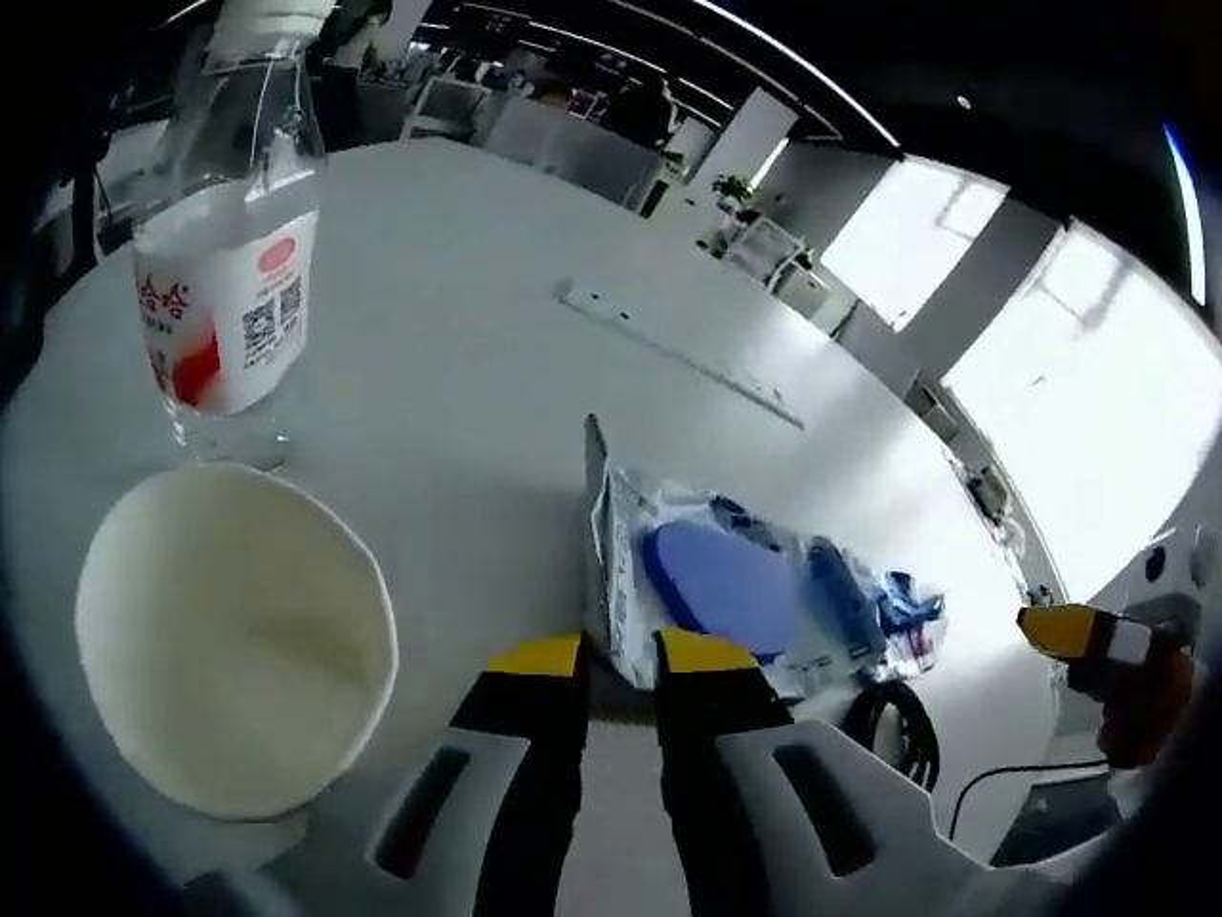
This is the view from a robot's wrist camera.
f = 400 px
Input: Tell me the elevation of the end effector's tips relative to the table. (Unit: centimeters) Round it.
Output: 4 cm
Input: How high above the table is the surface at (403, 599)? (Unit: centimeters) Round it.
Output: 0 cm
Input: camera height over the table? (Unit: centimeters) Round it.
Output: 15 cm
